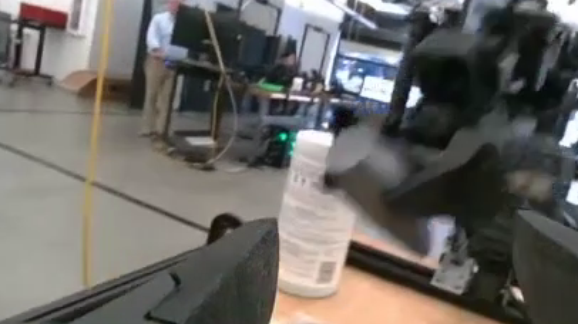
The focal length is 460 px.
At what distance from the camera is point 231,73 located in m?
4.88

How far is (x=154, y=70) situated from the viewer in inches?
200.01

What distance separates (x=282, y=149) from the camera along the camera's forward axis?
5197mm

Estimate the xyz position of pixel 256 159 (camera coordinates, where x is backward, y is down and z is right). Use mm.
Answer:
(-5073, -27, -325)

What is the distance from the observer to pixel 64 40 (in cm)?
624.8

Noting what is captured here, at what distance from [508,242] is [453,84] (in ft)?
1.45

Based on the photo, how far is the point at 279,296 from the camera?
2.031 ft

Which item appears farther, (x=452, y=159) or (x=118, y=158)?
(x=118, y=158)

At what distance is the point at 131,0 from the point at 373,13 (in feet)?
9.91

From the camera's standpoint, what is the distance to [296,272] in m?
0.62

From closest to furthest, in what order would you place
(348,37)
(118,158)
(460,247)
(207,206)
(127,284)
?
1. (127,284)
2. (460,247)
3. (207,206)
4. (118,158)
5. (348,37)

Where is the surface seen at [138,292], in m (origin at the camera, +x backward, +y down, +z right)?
(-0.072, 0.019, -0.022)

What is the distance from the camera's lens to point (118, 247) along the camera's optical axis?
2627 millimetres

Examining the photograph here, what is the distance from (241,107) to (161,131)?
90.6 cm

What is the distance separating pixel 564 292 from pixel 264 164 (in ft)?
16.64

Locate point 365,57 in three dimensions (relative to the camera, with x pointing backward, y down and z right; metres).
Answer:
(-5.279, -1.221, 0.895)

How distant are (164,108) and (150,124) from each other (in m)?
0.27

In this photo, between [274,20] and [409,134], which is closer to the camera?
[409,134]

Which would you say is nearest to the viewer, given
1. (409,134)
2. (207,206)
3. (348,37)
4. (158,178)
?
(409,134)

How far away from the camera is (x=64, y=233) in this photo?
2.66m

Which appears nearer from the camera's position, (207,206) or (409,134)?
(409,134)

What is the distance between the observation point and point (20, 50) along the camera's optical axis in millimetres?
6253

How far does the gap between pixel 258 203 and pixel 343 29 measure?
2689mm
